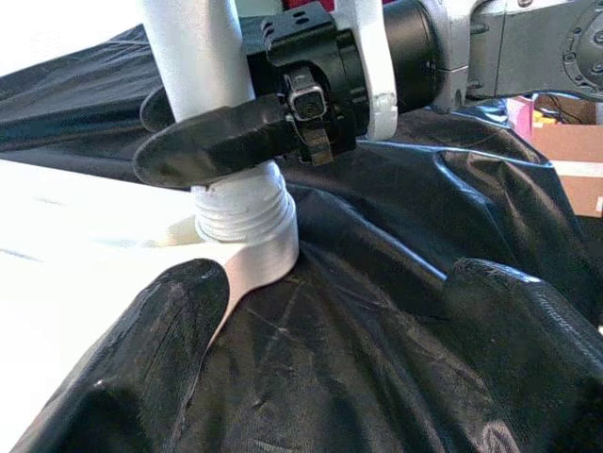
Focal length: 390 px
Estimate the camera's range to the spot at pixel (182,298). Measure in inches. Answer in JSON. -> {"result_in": 3.0}
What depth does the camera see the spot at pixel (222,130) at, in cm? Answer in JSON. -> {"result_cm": 14.4}
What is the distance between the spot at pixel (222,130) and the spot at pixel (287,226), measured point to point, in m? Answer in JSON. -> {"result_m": 0.068}
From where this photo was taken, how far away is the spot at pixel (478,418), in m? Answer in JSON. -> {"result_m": 0.141}
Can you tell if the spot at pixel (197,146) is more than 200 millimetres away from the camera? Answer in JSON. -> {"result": false}
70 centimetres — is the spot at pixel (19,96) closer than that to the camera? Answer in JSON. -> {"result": true}
